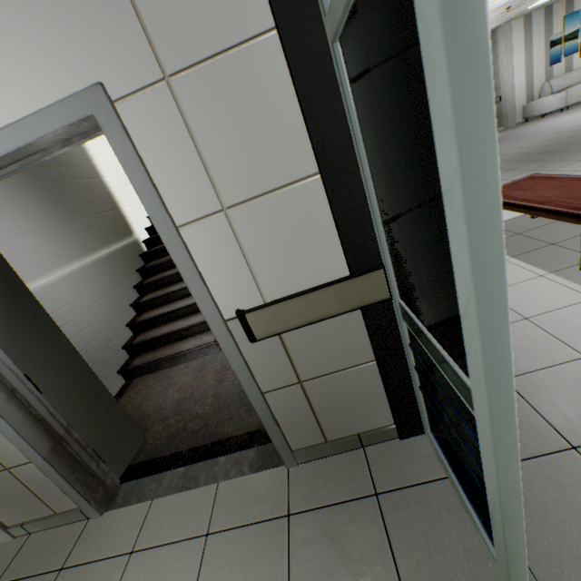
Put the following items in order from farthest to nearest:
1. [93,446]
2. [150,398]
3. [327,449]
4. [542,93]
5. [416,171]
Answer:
1. [542,93]
2. [150,398]
3. [93,446]
4. [327,449]
5. [416,171]

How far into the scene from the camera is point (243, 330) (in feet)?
4.91

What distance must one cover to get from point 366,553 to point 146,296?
4.09 m

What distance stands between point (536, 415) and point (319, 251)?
61.1 inches

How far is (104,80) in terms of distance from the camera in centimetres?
107

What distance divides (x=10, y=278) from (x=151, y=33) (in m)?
1.84

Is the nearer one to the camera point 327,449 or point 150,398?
point 327,449

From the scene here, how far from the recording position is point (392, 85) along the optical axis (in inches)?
27.6

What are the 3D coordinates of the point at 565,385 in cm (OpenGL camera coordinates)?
(163, -56, -172)

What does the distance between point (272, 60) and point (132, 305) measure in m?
4.06

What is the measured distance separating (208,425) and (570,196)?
3.88 metres

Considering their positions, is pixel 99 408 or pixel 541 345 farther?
pixel 99 408

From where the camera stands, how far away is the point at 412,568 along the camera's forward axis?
1.25 m

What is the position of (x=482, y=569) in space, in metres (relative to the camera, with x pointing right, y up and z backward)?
(0.78, -1.13, -1.18)

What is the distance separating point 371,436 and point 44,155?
87.1 inches

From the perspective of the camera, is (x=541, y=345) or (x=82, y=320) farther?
(x=82, y=320)

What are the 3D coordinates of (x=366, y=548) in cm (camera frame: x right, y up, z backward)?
(36, -122, -137)

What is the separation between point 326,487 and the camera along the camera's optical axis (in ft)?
5.52

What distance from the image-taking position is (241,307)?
1.44 meters

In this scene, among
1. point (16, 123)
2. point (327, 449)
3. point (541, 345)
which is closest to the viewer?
point (16, 123)

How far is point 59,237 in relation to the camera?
3.46m

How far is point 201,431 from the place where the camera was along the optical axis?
244cm

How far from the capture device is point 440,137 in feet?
1.69
